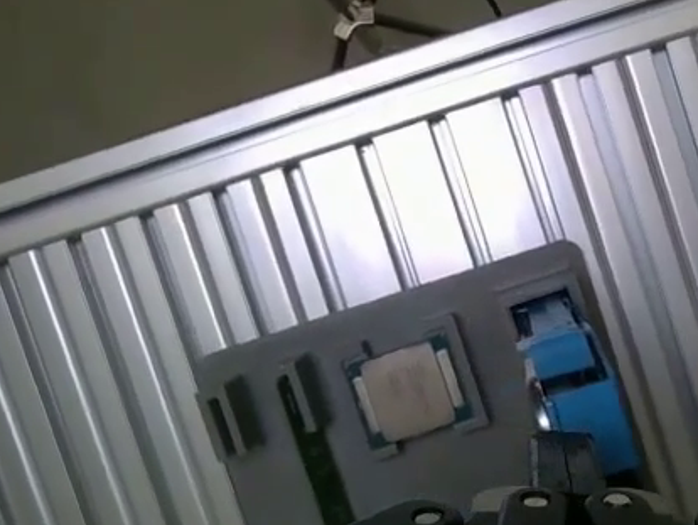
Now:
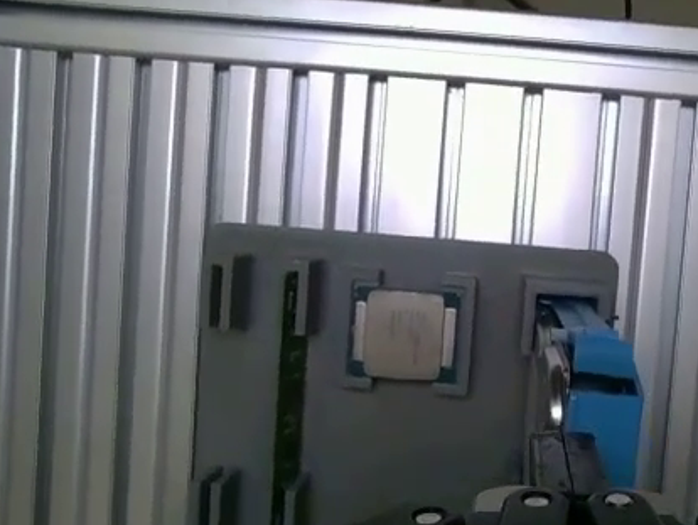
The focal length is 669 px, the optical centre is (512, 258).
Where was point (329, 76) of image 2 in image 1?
[246, 184]
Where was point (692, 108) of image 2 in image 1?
[589, 75]
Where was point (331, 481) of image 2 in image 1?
out of view
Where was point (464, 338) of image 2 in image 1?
[464, 373]
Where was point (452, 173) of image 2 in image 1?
[394, 224]
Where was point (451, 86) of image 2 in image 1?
[361, 147]
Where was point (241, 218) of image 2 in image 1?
[221, 344]
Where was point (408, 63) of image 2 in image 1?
[313, 141]
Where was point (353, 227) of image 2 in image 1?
[324, 311]
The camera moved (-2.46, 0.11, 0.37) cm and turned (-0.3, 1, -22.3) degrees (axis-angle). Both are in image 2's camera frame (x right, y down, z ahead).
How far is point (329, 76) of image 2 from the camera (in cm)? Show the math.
Same point in image 1: (246, 184)
Lens distortion: small
With the camera's turn undone = (246, 184) rotated by (0.3, -1, 22.3) degrees = (282, 82)
Disparity in x = 282 - 329 = -47 px
Pixels from centre = 282 - 512 = -230 px
Depth = (focal length · move right - pixels from centre · move ahead) / disparity = (669 · (-2.46) - (-230) · 0.37) / (-47) = (-1645.74 - (-85.1)) / (-47) = -1560.64 / (-47) = 33.2 cm
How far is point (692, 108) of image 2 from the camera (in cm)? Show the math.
Same point in image 1: (589, 75)
Lens distortion: small
With the camera's turn undone = (589, 75) rotated by (0.3, -1, 22.3) degrees = (642, 112)
Disparity in x = 642 - 692 = -50 px
Pixels from centre = 642 - 512 = 130 px
Depth = (focal length · move right - pixels from centre · move ahead) / disparity = (669 · (-2.46) - 130 · 0.37) / (-50) = (-1645.74 - 48.1) / (-50) = -1693.84 / (-50) = 33.9 cm
